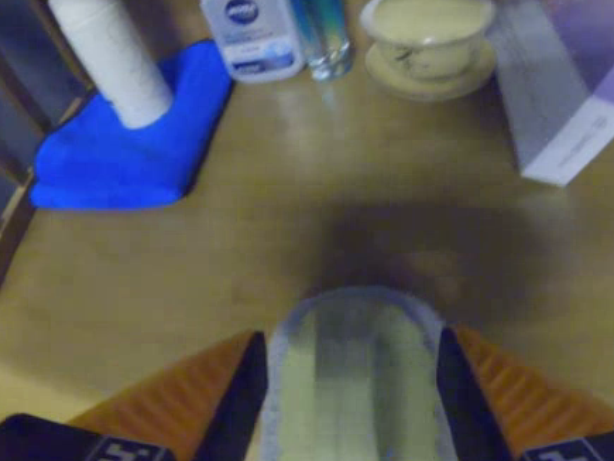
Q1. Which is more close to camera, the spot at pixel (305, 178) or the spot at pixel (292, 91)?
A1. The spot at pixel (305, 178)

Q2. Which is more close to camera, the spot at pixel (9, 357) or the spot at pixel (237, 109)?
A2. The spot at pixel (9, 357)

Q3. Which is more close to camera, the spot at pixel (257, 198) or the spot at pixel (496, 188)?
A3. The spot at pixel (496, 188)

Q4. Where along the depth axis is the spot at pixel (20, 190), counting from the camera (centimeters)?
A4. 29.2 centimeters

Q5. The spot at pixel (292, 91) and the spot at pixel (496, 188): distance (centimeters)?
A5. 16.6 centimeters

